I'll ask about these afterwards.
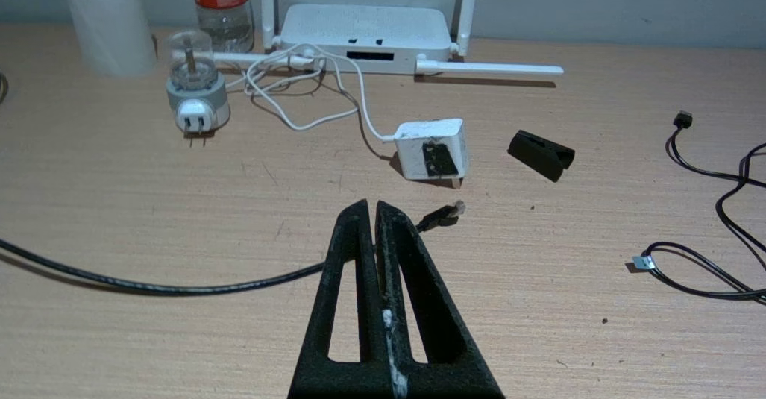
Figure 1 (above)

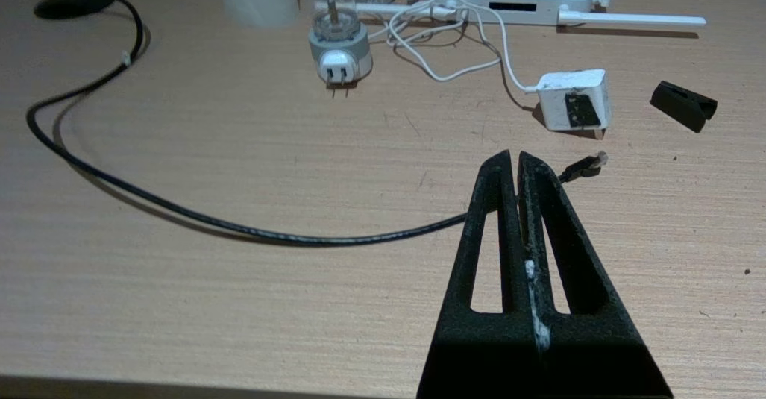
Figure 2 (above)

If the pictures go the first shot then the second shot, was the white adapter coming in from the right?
No.
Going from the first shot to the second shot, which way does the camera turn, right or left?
Left.
